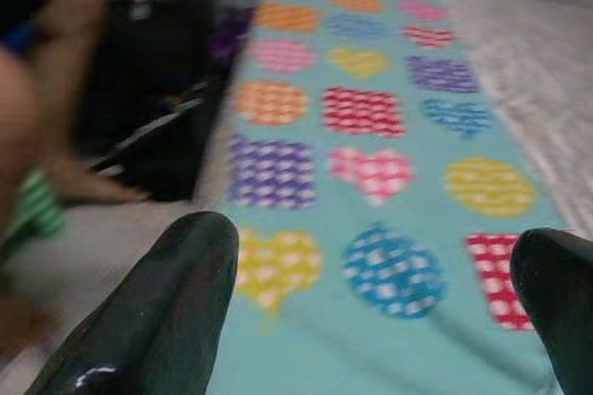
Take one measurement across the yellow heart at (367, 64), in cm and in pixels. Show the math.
Physical span ≈ 11.9 cm
Opposite edges: (330, 61), (388, 66)
Apparent span = √((388 - 330)² + (66 - 61)²) = 58 px
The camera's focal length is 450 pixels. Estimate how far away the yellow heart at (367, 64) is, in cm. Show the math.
Depth = focal length · physical span / apparent span = 450 · 11.9 / 58 = 92.3 cm
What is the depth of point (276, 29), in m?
0.951
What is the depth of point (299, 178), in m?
0.632
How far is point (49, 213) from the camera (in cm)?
95.3
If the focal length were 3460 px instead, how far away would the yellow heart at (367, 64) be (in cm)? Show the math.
Depth = focal length · physical span / apparent span = 3460 · 11.9 / 58 = 709.9 cm
